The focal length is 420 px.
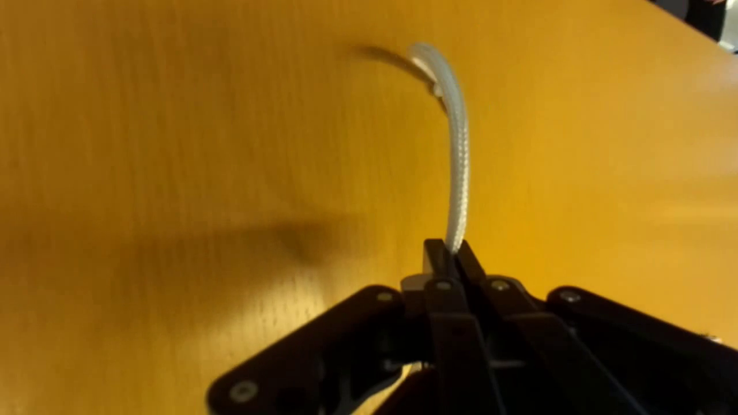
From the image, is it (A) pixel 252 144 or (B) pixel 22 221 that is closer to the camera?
(B) pixel 22 221

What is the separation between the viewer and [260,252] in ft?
0.569

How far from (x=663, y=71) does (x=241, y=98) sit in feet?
1.392

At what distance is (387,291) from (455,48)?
17.8 cm

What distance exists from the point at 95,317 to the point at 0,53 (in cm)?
8.8

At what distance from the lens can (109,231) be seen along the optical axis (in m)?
0.143

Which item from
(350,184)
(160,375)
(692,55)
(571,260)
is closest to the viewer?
(160,375)

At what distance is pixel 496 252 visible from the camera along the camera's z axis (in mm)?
263

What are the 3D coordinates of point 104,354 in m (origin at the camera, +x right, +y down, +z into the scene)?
(-0.089, 0.048, 0.141)

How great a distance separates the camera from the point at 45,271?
133 mm

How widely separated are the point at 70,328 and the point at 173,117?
0.257ft

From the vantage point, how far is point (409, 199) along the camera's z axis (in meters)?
0.221

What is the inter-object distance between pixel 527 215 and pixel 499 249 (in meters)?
0.036

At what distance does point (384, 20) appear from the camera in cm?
21.7

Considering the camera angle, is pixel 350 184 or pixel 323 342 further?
pixel 350 184

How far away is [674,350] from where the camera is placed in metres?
0.098

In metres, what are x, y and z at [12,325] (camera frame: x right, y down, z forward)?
(-0.109, 0.035, 0.129)

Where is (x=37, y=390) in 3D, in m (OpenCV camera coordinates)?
(-0.104, 0.056, 0.132)

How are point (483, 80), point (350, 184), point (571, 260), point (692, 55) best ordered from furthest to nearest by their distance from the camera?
point (692, 55) → point (571, 260) → point (483, 80) → point (350, 184)

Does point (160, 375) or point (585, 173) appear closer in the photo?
point (160, 375)

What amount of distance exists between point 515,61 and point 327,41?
0.476 ft

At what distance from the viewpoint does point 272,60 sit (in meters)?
0.180

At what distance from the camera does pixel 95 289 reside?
14.0cm
